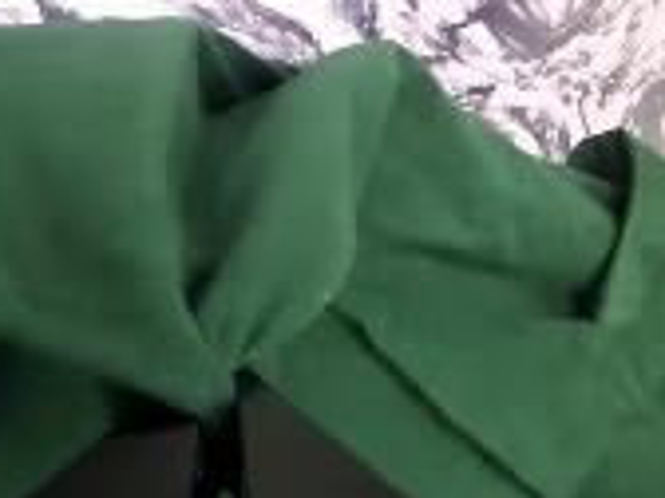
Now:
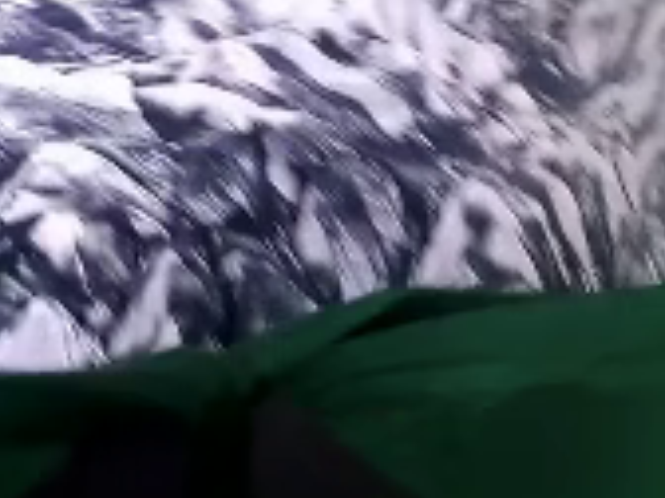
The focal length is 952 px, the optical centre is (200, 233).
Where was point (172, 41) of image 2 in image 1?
out of view
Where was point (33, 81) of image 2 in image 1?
out of view
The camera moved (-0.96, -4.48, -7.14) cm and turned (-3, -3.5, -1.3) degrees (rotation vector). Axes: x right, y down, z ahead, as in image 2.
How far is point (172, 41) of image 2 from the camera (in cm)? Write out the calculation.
Same point in image 1: out of view, so can't triangulate
Depth ~ 41.9 cm
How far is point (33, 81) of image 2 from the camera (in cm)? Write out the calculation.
Same point in image 1: out of view, so can't triangulate
Depth ~ 38.4 cm
